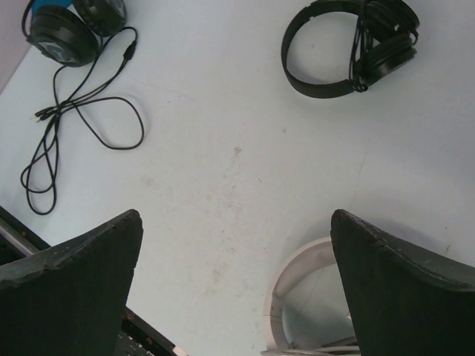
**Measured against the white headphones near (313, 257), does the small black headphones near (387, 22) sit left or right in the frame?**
right

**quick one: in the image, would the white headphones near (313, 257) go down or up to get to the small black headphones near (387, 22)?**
up

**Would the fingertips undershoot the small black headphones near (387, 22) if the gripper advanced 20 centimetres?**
yes

